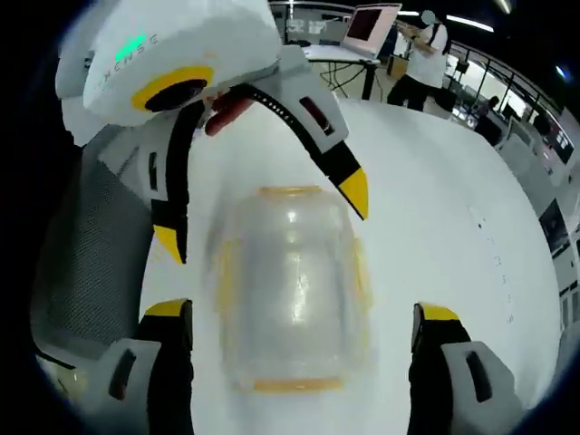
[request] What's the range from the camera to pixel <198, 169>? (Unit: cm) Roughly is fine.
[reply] 31 cm
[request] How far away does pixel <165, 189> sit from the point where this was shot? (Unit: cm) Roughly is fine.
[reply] 10 cm
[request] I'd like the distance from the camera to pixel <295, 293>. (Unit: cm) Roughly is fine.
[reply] 20 cm
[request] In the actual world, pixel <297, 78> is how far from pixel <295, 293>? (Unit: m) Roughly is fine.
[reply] 0.20 m
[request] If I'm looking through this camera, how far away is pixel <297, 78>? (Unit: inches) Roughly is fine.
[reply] 3 in
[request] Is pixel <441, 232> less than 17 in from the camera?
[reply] yes
